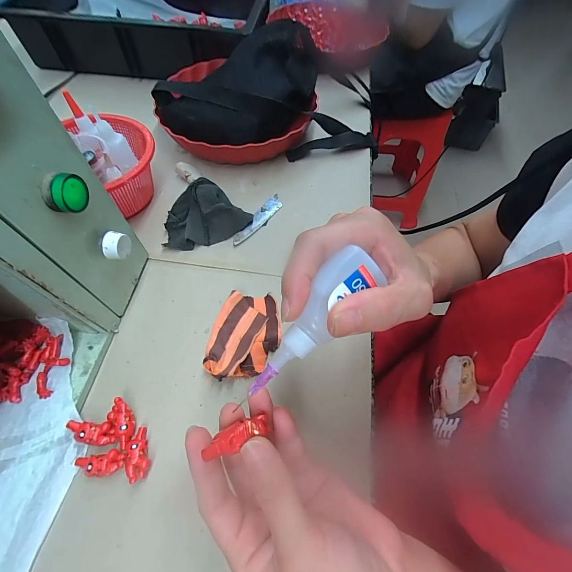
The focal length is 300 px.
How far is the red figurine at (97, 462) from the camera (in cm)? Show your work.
Edge pixels: (76, 466), (124, 453)
Real span: about 4.1 cm
Span in pixels = sqrt((124 - 76)^2 + (466 - 453)^2) = 50 px
Distance from the camera = focal length * real span / span in pixels = 300 * 4.1 / 50 = 24.6 cm
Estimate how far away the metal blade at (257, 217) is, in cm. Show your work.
Edge pixels: (278, 197), (234, 245)
Real span: about 8.9 cm
Span in pixels = sqrt((278 - 234)^2 + (245 - 197)^2) = 65 px
Distance from the camera = focal length * real span / span in pixels = 300 * 8.9 / 65 = 41.1 cm
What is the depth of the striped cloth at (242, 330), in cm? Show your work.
Edge pixels: (238, 290), (238, 378)
Real span: about 9.1 cm
Span in pixels = 378 - 290 = 88 px
Distance from the camera = focal length * real span / span in pixels = 300 * 9.1 / 88 = 31.0 cm
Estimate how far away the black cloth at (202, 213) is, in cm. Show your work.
Edge pixels: (217, 185), (165, 247)
Real span: about 10.3 cm
Span in pixels = sqrt((217 - 165)^2 + (247 - 185)^2) = 81 px
Distance from the camera = focal length * real span / span in pixels = 300 * 10.3 / 81 = 38.1 cm
